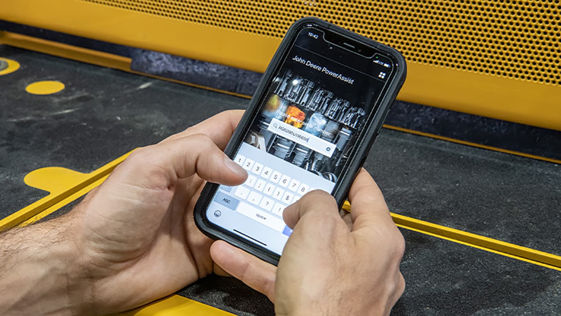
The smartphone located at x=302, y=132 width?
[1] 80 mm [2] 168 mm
1
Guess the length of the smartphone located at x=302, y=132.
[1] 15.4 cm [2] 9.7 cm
1
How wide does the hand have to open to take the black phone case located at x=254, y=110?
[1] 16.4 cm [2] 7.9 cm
2
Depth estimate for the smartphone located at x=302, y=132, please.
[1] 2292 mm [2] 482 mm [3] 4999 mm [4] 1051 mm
2
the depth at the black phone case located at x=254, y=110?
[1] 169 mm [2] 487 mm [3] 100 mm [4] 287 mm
2
